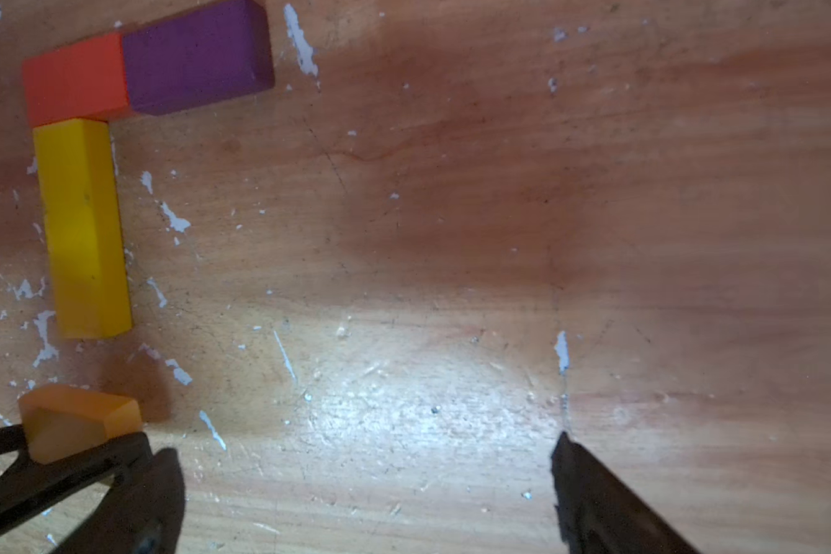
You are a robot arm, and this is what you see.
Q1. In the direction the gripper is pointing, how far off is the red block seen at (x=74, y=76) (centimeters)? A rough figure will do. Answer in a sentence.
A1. Measured along the approach axis, the fingertips are short of the red block seen at (x=74, y=76) by 12 centimeters.

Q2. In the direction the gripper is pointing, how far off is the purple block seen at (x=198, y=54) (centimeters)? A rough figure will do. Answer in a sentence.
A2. Measured along the approach axis, the fingertips are short of the purple block seen at (x=198, y=54) by 11 centimeters.

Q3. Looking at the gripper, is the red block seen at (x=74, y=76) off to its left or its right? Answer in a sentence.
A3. Compared with the jaws, the red block seen at (x=74, y=76) is off to the left.

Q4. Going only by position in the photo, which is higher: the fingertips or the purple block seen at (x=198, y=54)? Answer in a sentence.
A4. The purple block seen at (x=198, y=54) is higher in the photo.

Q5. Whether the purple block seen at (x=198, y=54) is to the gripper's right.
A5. No

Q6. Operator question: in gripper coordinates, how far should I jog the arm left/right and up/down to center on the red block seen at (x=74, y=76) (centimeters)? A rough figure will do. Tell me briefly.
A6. Shift 13 centimeters to the left and 6 centimeters up.

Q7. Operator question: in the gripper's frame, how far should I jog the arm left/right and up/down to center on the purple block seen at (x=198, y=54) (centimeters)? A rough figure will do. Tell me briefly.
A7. You'd move 7 centimeters to the left and 7 centimeters up.

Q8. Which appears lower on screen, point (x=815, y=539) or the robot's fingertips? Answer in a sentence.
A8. In the picture, point (x=815, y=539) appears lower than the robot's fingertips.

